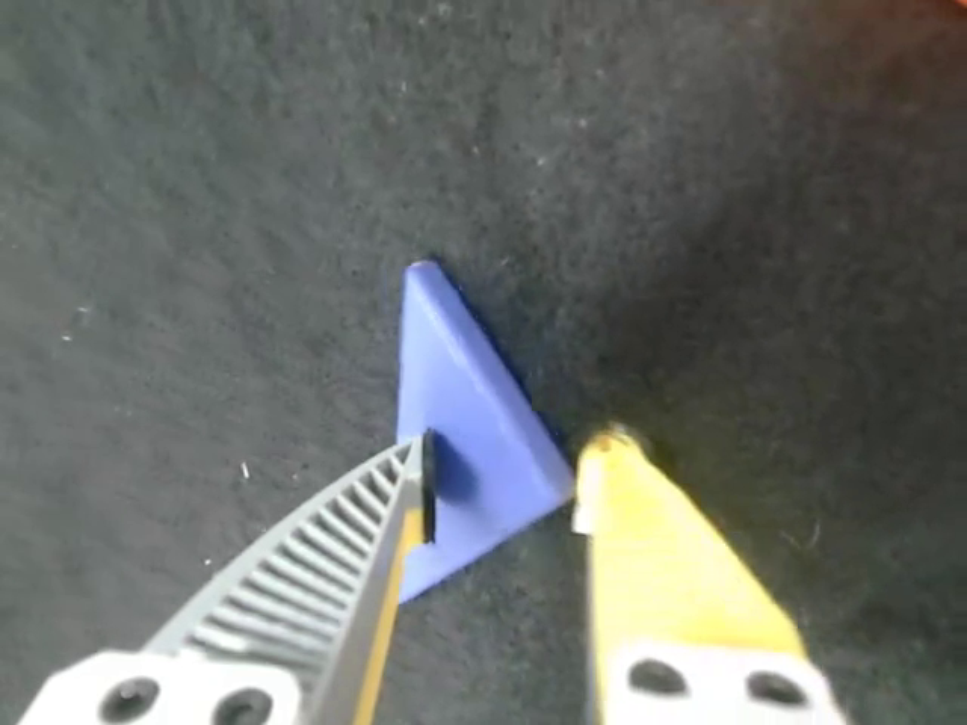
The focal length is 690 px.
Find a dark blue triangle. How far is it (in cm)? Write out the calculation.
Location: (505, 475)
Opposite edges: (397, 431), (544, 428)
Apparent span = √((544 - 397)² + (431 - 428)²) = 147 px
True span ≈ 2.7 cm
Distance from the camera = focal length · true span / apparent span = 690 · 2.7 / 147 = 12.7 cm
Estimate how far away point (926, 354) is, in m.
0.10
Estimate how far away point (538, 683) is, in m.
0.13
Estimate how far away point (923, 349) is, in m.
0.10
